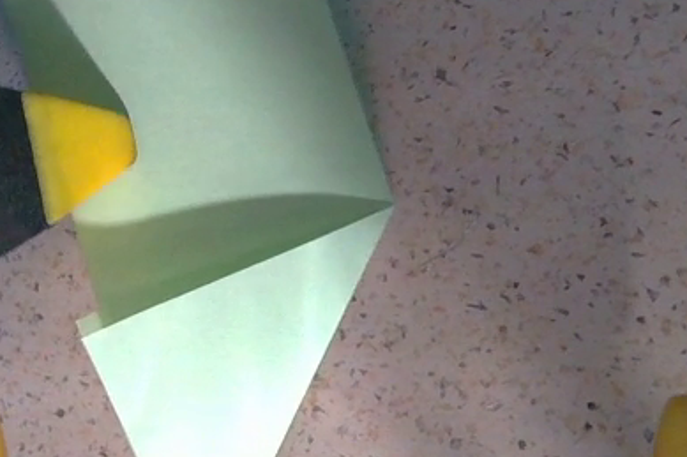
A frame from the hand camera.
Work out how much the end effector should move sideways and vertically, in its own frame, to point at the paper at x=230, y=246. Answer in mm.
Left by 29 millimeters, down by 42 millimeters

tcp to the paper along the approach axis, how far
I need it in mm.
115 millimeters

